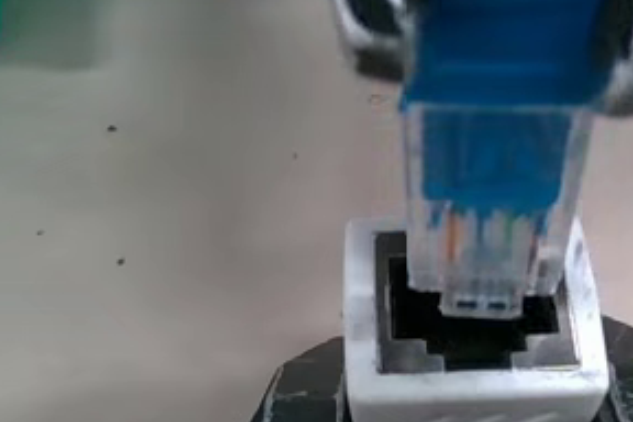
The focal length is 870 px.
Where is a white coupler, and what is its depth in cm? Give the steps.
Pixel: (471, 414)
Edge pixels: (343, 374), (607, 374)
Size in pixels = 607 - 343 = 264 px
True size: about 2.2 cm
Distance = focal length * true size / size in pixels = 870 * 2.2 / 264 = 7.3 cm
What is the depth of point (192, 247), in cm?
11.0
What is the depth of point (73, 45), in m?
0.13
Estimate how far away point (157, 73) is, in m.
0.12
